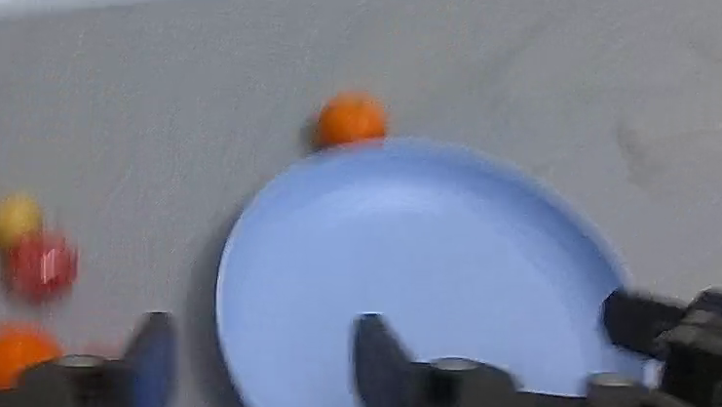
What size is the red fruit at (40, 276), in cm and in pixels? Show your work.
True span: about 3.1 cm
Edge pixels: (40, 231), (40, 303)
Span in the image = 303 - 231 = 72 px
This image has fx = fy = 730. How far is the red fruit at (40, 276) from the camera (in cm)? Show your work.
Distance from the camera = focal length * true span / span in the image = 730 * 3.1 / 72 = 31.4 cm
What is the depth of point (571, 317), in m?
0.330
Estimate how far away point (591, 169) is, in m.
0.412
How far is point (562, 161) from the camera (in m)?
0.414
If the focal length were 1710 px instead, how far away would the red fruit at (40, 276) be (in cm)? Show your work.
Distance from the camera = focal length * true span / span in the image = 1710 * 3.1 / 72 = 73.6 cm
